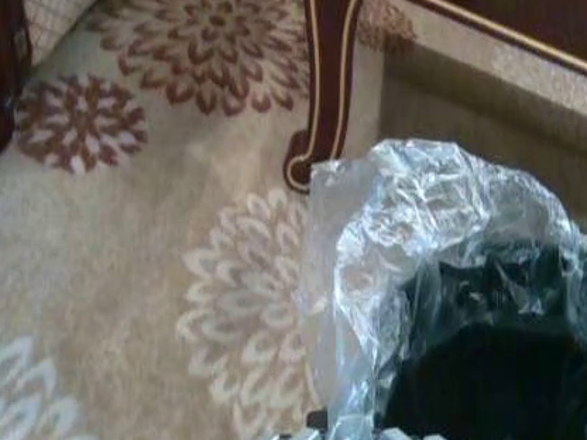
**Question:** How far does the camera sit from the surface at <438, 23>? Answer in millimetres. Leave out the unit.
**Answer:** 1436

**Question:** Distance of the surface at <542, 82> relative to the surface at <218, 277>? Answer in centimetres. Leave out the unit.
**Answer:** 116.6

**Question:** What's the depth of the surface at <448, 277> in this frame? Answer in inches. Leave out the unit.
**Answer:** 7.7

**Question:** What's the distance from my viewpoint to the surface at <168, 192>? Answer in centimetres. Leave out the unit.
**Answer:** 77.8

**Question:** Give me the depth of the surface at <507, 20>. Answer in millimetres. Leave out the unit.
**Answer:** 633

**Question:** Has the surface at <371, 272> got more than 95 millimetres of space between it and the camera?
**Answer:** Yes.

